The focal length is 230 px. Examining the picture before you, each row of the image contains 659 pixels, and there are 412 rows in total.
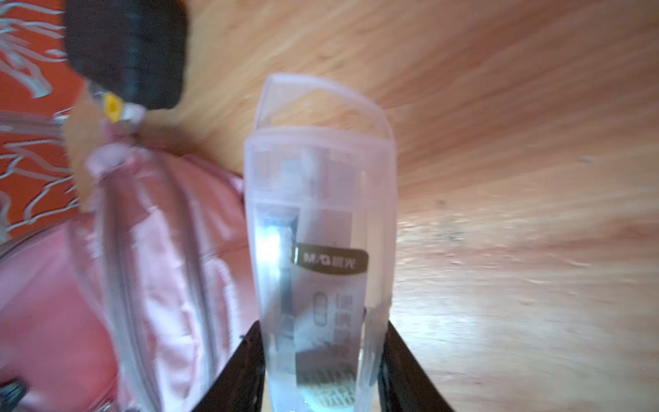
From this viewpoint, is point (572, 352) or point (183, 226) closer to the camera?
point (572, 352)

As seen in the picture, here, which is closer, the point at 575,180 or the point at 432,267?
the point at 575,180

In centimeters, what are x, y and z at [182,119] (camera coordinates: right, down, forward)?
(-20.8, -11.0, 34.3)

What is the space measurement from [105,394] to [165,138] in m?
0.331

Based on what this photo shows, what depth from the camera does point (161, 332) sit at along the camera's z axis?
0.226m

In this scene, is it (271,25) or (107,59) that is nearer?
(271,25)

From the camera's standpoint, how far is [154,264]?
22.2cm

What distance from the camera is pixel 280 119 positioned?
24.5 cm

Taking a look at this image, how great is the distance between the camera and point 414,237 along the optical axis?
191mm

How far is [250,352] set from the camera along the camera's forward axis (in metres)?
0.075

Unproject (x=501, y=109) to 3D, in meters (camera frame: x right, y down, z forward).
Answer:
(0.120, -0.056, 0.154)

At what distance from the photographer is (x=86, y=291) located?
0.727 ft

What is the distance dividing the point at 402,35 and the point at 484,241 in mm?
159

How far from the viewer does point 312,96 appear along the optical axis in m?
0.225

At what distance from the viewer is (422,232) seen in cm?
18.7

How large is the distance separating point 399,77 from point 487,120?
70 mm

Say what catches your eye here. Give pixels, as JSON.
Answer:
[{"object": "clear plastic box", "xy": [321, 214]}]

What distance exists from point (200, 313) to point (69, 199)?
75.9 cm
